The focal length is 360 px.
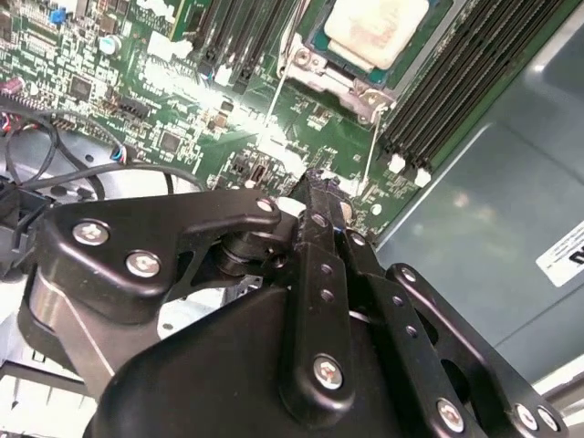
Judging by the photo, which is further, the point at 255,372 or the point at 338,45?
the point at 338,45

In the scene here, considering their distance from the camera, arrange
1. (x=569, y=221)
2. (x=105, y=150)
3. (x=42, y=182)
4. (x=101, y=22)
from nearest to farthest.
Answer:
(x=569, y=221)
(x=101, y=22)
(x=42, y=182)
(x=105, y=150)

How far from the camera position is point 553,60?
7.58 inches

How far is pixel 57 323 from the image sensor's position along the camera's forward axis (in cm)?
6.9

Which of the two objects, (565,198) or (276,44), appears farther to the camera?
(276,44)

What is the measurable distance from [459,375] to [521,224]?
0.101 metres

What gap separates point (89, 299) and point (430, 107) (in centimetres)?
20.8

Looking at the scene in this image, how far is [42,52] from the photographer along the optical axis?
0.202m

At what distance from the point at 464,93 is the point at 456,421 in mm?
194

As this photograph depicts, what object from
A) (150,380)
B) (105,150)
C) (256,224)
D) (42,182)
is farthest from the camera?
(105,150)

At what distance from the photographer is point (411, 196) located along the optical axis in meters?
0.254

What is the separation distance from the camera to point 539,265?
0.151m

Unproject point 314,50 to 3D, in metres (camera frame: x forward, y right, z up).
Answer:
(0.197, 0.013, 0.091)

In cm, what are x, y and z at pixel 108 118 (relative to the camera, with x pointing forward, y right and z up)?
(22.3, -11.3, 6.2)

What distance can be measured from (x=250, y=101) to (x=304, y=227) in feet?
0.423

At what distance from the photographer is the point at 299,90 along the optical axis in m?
0.214

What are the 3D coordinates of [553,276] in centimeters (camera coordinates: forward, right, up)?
(14.4, 10.6, -2.4)

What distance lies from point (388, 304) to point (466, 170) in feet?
0.520

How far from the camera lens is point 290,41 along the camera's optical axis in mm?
194

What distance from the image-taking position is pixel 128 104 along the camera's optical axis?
0.218m

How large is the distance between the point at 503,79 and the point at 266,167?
150 mm

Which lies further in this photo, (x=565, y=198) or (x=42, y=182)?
(x=42, y=182)

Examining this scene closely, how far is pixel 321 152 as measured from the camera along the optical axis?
0.236 meters
